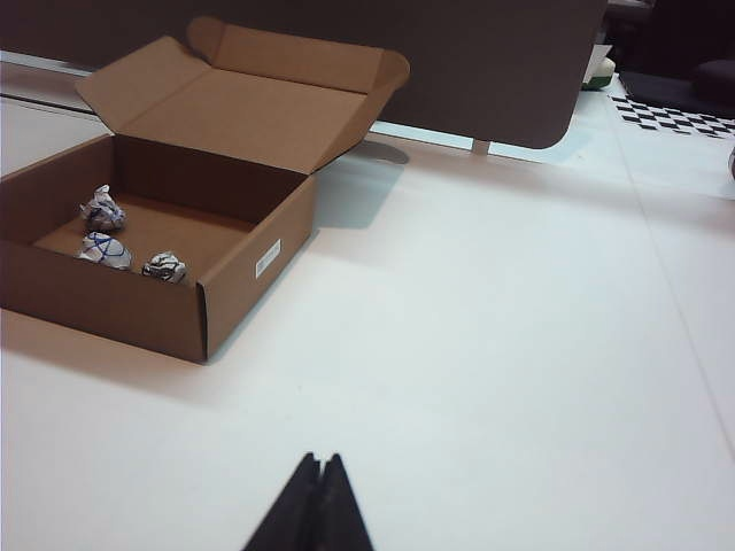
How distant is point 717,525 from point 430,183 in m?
0.433

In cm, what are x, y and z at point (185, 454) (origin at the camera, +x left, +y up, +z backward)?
(10.2, -9.7, -28.3)

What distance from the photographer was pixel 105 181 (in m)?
0.491

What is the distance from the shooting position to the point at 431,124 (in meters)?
0.706

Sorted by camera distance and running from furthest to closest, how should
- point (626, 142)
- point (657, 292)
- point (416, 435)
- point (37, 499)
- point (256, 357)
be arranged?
point (626, 142) → point (657, 292) → point (256, 357) → point (416, 435) → point (37, 499)

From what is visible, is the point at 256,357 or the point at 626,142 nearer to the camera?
the point at 256,357

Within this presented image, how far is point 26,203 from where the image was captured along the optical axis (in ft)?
1.356

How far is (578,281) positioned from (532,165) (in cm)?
27.7

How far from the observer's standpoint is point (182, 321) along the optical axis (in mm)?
320

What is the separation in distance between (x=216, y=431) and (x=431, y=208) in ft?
1.131

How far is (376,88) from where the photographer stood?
1.916ft

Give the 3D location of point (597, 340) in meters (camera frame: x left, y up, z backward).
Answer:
(-0.172, -0.051, -0.403)

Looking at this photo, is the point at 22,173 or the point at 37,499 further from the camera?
the point at 22,173

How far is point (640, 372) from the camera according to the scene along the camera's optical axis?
377 mm

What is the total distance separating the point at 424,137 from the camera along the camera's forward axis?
749 mm

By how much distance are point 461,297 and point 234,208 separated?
0.743 ft

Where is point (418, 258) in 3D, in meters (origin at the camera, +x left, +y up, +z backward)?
(-0.040, 0.014, -0.474)

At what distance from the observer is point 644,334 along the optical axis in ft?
1.359

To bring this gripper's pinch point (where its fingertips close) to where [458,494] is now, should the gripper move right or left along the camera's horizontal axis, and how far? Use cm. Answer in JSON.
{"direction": "right", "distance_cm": 5.4}

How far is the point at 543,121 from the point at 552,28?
4.24 inches

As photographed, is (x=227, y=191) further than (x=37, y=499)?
Yes

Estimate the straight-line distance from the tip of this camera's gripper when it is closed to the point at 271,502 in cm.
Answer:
19.1

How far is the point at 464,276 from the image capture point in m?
0.458

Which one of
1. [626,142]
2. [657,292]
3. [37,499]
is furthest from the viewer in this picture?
[626,142]

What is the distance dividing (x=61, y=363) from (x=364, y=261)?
0.239 meters

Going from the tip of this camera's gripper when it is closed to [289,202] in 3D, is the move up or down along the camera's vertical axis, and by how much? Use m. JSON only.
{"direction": "up", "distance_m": 0.093}

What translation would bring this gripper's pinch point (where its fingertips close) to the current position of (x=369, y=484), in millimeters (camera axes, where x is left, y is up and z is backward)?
(-6, -75, -183)
